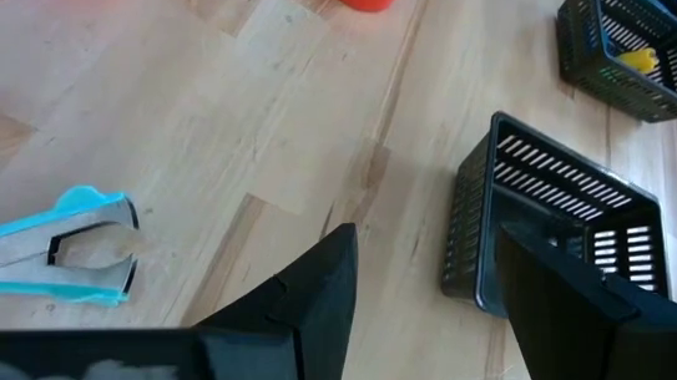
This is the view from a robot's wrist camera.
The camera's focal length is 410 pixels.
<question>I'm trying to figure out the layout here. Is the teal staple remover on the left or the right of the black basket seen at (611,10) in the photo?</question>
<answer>Left.</answer>
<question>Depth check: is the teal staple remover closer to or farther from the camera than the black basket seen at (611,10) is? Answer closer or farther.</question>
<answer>Closer.</answer>
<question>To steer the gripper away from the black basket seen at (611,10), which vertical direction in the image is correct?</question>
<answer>Down.</answer>
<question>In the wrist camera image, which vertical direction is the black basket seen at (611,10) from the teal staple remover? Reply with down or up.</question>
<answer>Up.</answer>
